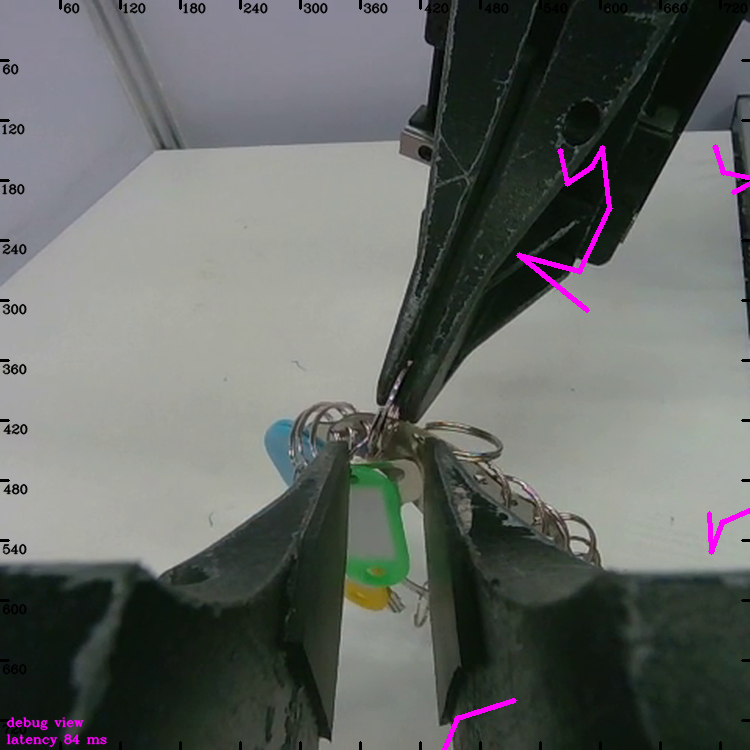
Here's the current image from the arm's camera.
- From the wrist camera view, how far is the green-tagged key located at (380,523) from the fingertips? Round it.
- 3cm.
